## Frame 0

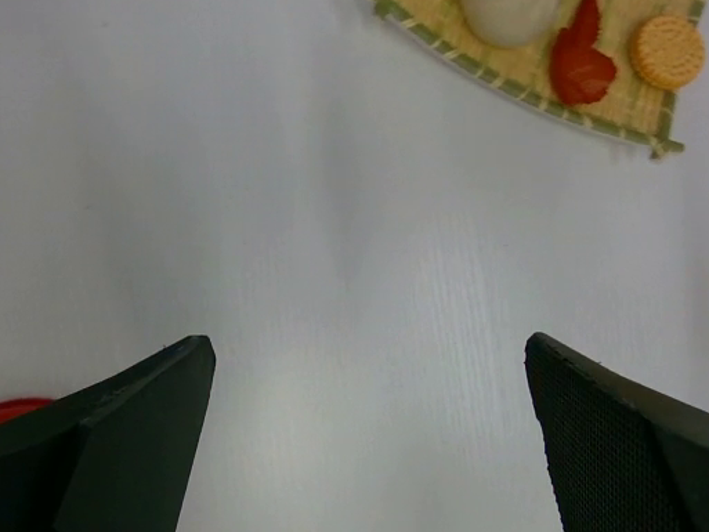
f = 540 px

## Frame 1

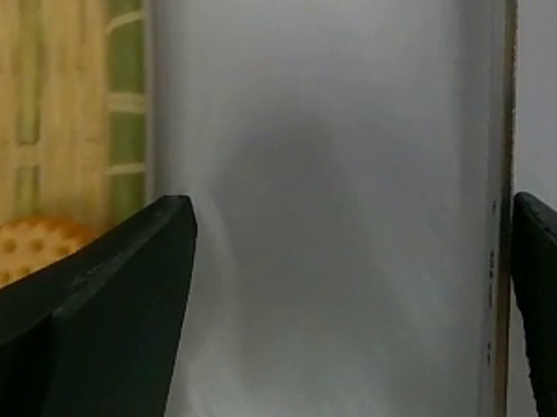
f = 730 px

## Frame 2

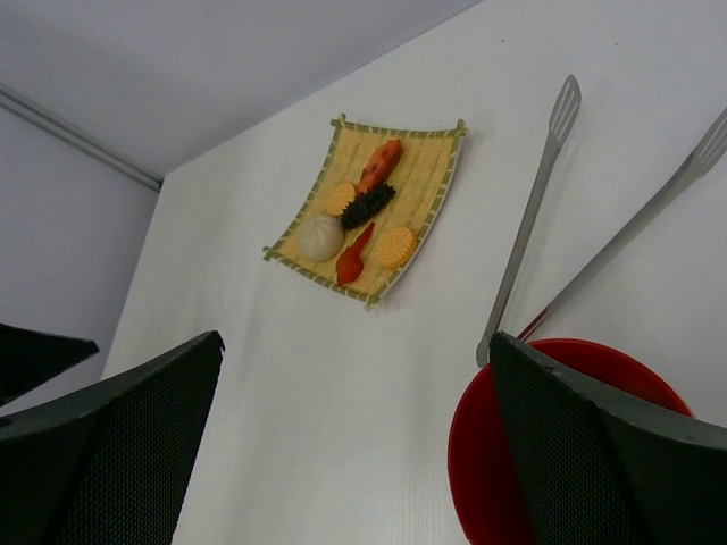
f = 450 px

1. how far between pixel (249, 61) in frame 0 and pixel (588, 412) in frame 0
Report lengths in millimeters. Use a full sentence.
Pixel (249, 61) in frame 0 and pixel (588, 412) in frame 0 sit about 272 mm from each other.
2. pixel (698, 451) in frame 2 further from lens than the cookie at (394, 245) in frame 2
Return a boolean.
False
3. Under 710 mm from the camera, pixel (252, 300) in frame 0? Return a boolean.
True
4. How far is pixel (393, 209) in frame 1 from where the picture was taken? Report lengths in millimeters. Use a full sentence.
The picture puts pixel (393, 209) in frame 1 at a depth of 155 mm.
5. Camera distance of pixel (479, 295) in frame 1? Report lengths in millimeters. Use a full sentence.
Pixel (479, 295) in frame 1 appears at a camera distance of 151 mm.
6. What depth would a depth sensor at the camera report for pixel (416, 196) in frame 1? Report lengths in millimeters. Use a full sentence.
The z-distance from the camera to pixel (416, 196) in frame 1 is 153 mm.
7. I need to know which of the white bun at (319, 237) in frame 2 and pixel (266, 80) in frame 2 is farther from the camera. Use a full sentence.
Between the white bun at (319, 237) in frame 2 and pixel (266, 80) in frame 2, the one lying at greater depth is pixel (266, 80) in frame 2.
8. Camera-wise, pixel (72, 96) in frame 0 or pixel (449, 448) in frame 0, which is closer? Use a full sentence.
Comparing pixel (72, 96) in frame 0 with pixel (449, 448) in frame 0, the nearer to the camera is pixel (72, 96) in frame 0.
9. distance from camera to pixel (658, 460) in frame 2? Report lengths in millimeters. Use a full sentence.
The z-distance from the camera to pixel (658, 460) in frame 2 is 66 mm.
